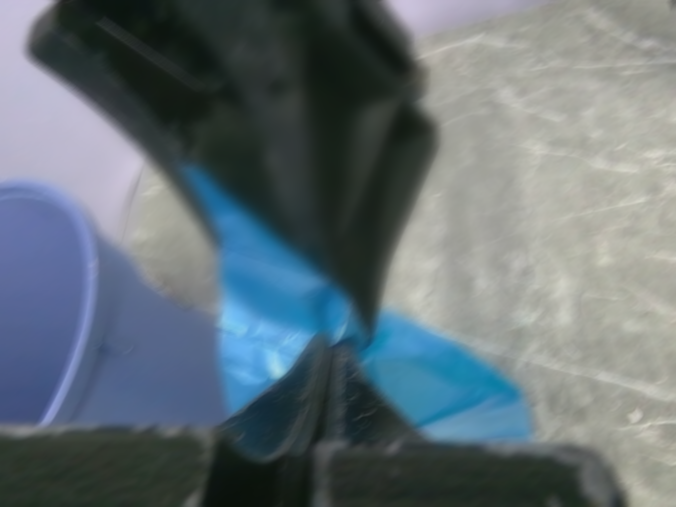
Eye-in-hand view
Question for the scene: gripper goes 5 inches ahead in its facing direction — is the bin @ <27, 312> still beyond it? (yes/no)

Yes.

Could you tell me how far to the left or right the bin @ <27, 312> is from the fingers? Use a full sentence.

To line the gripper up with the bin @ <27, 312>, it needs to move 10.9 inches left.

